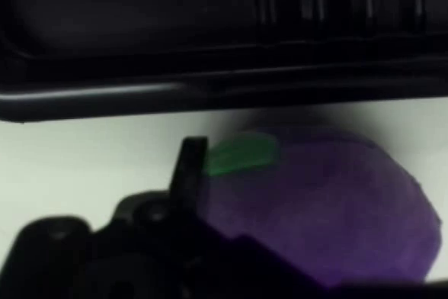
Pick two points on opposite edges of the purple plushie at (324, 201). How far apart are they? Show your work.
Real size ≈ 5.9 cm
Opposite edges: (258, 168), (435, 258)
Size in the image = √((435 − 258)² + (258 − 168)²) = 199 px
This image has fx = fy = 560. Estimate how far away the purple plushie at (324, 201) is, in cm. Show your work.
Distance = focal length × real size ÷ size in the image = 560 × 5.9 ÷ 199 = 16.6 cm
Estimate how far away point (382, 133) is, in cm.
21.2
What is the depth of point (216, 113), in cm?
21.4
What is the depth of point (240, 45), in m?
0.20
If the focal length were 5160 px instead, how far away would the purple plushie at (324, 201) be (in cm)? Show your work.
Distance = focal length × real size ÷ size in the image = 5160 × 5.9 ÷ 199 = 153.0 cm
